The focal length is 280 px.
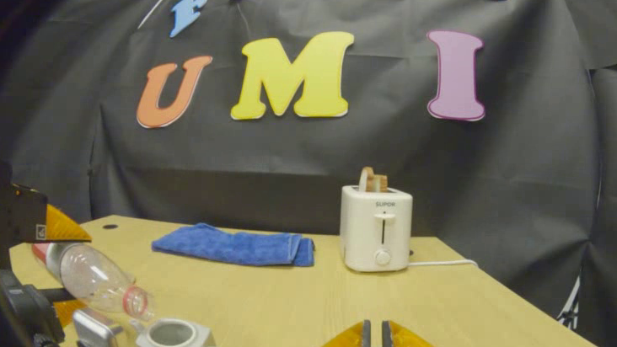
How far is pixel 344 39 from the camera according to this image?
2.213 ft

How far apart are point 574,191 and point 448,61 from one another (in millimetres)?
480

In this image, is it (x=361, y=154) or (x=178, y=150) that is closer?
(x=361, y=154)

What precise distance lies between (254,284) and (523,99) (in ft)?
2.42

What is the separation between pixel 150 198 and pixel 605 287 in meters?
1.31

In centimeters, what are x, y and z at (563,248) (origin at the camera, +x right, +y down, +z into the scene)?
(62.7, 18.5, 45.3)

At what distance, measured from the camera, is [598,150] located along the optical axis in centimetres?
39.6

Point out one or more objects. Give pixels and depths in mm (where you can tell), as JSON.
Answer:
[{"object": "wooden table", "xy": [479, 324], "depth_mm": 241}, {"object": "white cord", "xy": [441, 263]}, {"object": "folded blue towel", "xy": [232, 244], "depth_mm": 559}, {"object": "white toaster", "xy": [378, 229], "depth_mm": 454}]

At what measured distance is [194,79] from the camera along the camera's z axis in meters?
0.79

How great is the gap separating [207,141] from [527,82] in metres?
0.86

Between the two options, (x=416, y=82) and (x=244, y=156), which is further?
(x=244, y=156)

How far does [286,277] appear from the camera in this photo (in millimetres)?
438

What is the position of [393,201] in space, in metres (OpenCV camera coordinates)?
(0.141, 0.051, 0.448)

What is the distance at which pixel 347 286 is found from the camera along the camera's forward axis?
0.40 metres

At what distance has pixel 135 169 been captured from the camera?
0.80 m

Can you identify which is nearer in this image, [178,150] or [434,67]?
[434,67]

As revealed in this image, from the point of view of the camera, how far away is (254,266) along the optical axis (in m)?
0.49

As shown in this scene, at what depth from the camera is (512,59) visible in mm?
515
